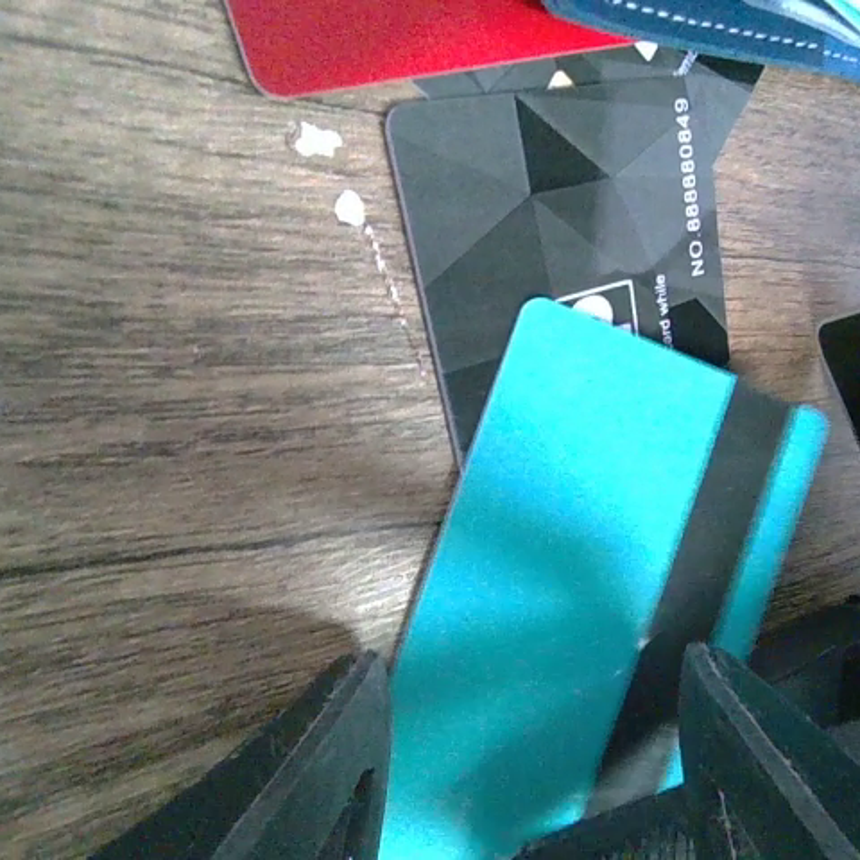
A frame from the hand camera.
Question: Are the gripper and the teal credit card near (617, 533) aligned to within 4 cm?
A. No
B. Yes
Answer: B. Yes

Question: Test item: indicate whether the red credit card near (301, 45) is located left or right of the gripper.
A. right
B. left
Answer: B. left

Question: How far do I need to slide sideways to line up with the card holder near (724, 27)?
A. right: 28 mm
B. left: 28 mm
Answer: A. right: 28 mm

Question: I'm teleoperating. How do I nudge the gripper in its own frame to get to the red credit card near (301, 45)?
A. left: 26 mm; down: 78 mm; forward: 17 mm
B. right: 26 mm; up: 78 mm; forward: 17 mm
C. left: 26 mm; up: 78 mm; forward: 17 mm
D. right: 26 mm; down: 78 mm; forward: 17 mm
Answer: C. left: 26 mm; up: 78 mm; forward: 17 mm

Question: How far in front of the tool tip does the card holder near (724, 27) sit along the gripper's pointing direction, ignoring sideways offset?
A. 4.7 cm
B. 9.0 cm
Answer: A. 4.7 cm

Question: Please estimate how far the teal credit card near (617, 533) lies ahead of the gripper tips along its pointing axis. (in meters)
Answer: 0.017 m

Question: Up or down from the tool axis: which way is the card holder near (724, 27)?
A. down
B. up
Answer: B. up

